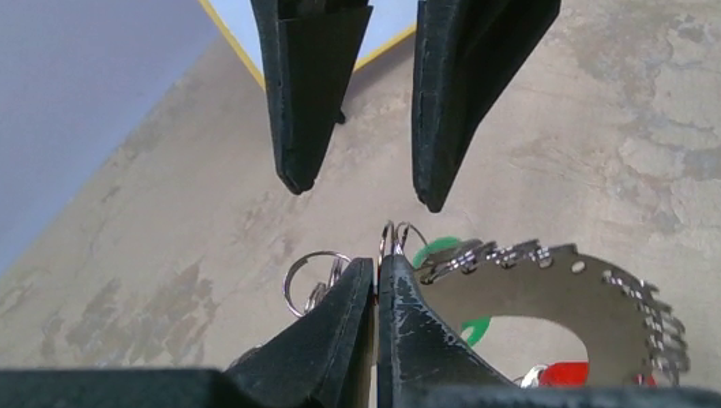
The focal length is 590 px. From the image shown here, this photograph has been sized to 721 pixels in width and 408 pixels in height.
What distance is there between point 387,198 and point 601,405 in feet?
1.236

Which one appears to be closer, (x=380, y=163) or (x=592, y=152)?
(x=592, y=152)

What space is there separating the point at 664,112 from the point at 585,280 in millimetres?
235

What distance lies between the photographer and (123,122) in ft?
2.456

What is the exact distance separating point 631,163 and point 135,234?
1.358 feet

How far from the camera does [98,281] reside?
50.7 cm

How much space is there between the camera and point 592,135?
0.358m

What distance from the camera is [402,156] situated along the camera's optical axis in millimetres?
434

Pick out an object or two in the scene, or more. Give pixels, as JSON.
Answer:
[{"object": "green key", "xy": [480, 328]}, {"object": "red key", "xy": [567, 375]}, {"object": "keyring", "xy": [588, 279]}]

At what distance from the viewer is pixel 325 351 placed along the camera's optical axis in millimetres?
87

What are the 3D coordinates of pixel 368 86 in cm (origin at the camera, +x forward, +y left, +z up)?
(52.8, -0.8, 10.6)

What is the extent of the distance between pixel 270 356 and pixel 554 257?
9.7 centimetres

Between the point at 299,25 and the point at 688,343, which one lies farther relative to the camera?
the point at 688,343

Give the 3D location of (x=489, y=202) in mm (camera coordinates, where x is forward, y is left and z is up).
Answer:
(360, -81, 1)

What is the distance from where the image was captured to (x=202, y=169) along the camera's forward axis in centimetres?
56.4

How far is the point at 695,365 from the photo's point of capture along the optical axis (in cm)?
23.9

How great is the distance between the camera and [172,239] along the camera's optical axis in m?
0.503

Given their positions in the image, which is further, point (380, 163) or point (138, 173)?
point (138, 173)
